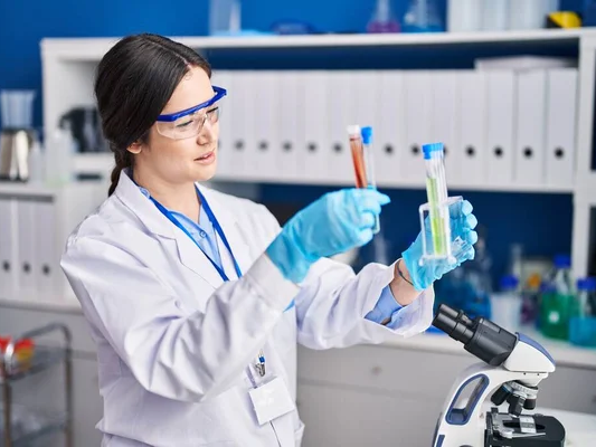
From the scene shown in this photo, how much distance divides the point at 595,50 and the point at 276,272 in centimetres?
137

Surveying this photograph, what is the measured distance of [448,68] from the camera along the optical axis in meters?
2.61

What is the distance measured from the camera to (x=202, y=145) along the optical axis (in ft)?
4.80

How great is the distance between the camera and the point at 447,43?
7.62 ft

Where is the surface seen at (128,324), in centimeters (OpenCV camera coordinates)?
(-27, 16, 130)

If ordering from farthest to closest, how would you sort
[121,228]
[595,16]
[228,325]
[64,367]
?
[64,367], [595,16], [121,228], [228,325]

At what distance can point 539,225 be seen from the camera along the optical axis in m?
2.56

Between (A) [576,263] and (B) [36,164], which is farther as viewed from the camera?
(B) [36,164]

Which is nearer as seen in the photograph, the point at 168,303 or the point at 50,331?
the point at 168,303

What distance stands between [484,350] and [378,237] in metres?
1.18

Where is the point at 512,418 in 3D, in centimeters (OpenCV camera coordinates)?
(40, 36, 155)

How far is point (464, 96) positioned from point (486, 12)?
0.24m

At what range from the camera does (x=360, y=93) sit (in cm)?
240

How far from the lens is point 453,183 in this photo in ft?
7.76

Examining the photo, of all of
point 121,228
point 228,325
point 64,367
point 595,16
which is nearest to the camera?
point 228,325

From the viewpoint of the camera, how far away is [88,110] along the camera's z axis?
2.80 metres

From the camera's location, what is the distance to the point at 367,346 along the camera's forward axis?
2.27 meters

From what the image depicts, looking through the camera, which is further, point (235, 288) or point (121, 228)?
point (121, 228)

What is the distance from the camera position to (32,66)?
3137 millimetres

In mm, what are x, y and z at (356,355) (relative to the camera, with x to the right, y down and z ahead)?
(160, 366, 2287)

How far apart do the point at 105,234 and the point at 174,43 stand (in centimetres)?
37

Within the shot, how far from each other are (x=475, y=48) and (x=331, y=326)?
1.22m

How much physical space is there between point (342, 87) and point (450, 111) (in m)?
0.32
